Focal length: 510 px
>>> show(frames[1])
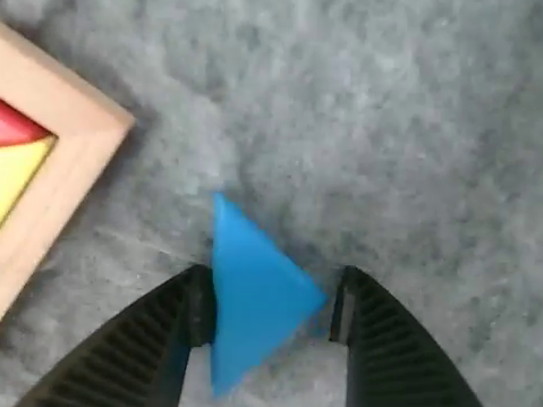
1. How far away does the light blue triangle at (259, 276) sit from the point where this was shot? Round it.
Approx. 11 centimetres
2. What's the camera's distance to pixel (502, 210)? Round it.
Approx. 12 centimetres
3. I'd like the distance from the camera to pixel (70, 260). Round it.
Approx. 11 centimetres
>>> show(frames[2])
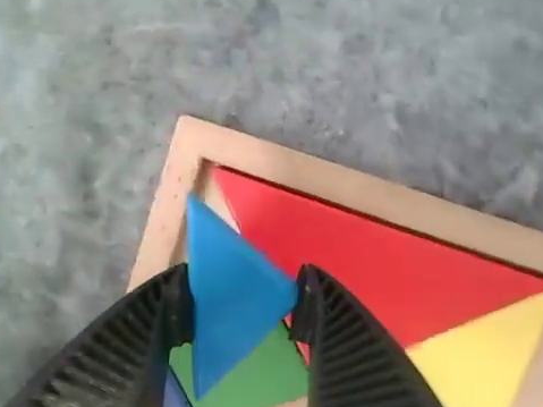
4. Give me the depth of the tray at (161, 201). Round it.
Approx. 15 centimetres
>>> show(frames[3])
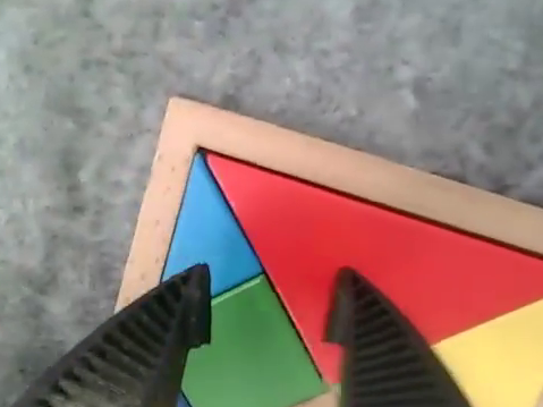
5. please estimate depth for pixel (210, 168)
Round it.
Approx. 13 centimetres
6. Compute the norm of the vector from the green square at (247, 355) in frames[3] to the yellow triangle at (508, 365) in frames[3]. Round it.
Approx. 7 centimetres
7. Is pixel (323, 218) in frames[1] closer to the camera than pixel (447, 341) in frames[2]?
Yes
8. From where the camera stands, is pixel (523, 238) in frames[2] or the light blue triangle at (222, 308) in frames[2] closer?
The light blue triangle at (222, 308) in frames[2]
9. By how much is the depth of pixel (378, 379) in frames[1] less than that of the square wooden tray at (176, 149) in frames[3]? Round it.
4 centimetres
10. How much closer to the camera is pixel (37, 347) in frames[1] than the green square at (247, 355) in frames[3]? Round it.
2 centimetres
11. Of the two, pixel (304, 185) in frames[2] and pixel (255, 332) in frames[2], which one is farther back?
Pixel (304, 185) in frames[2]
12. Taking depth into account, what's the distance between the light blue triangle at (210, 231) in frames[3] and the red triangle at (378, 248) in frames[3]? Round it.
Approx. 4 centimetres
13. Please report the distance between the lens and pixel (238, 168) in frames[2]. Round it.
Approx. 14 centimetres
